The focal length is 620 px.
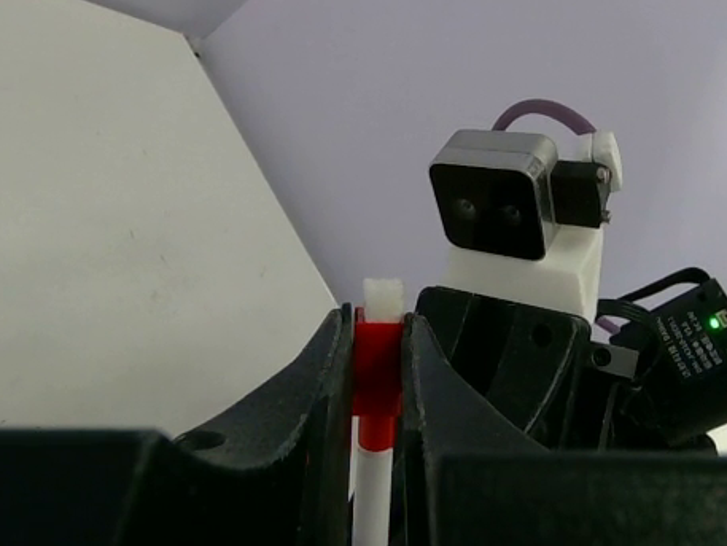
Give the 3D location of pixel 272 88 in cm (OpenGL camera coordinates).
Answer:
(-13.0, 26.6, -90.0)

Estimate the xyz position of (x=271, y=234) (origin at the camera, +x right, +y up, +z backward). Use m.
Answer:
(-0.115, 0.048, -0.794)

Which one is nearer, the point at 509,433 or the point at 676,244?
the point at 509,433

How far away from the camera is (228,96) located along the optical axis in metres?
0.93

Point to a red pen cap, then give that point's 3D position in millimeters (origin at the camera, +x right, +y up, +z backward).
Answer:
(376,370), at (3, -22, -142)

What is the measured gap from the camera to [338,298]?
907 mm

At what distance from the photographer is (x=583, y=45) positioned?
738 mm

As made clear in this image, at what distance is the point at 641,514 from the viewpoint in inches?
1.22

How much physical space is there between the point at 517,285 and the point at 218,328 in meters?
0.45

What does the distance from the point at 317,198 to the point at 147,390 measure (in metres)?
0.45

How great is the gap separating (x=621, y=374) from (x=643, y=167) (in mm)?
618

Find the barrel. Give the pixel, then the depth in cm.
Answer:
(366, 503), 16.4 cm

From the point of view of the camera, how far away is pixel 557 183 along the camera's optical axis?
0.682ft

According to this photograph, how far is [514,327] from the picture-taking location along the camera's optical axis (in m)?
0.20

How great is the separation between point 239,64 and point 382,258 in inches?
13.98

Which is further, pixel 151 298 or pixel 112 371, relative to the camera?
pixel 151 298

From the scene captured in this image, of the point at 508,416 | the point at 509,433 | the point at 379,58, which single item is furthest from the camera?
the point at 379,58

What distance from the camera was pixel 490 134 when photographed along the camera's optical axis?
220 mm

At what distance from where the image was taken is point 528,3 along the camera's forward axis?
75.5 centimetres
